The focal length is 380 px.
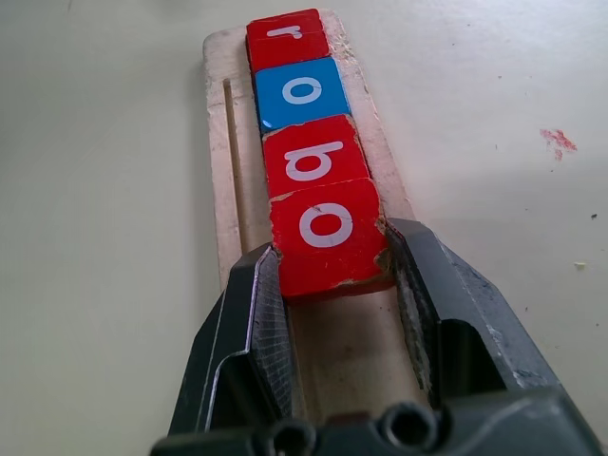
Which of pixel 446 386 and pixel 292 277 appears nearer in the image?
pixel 446 386

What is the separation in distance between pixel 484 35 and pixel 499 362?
15.5 cm

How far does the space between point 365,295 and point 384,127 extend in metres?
0.07

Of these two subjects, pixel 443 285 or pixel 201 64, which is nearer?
pixel 443 285

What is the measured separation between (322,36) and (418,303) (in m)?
0.12

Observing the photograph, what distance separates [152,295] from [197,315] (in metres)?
0.02

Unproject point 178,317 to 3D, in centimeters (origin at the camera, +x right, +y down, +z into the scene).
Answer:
(-3.8, 2.8, 11.7)

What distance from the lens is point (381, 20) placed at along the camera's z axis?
0.557 ft

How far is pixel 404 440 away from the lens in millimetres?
52

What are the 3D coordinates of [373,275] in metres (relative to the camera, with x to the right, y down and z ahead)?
(0.018, 0.012, 0.093)

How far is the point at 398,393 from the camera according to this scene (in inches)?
3.79

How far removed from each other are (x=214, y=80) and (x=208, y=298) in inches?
3.55

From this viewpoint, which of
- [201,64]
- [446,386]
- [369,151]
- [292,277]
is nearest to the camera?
[446,386]

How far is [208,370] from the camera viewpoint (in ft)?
0.20

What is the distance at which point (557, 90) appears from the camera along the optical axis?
5.60 inches

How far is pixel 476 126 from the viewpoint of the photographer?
5.40 inches

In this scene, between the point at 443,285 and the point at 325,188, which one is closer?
the point at 443,285

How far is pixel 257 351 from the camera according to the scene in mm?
66

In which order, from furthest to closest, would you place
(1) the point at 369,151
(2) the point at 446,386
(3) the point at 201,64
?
1. (3) the point at 201,64
2. (1) the point at 369,151
3. (2) the point at 446,386

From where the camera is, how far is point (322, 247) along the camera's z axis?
0.323ft

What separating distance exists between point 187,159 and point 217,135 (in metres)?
0.02

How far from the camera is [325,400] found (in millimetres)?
98

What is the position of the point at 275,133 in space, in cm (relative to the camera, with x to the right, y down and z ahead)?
(-0.8, -3.0, 12.0)
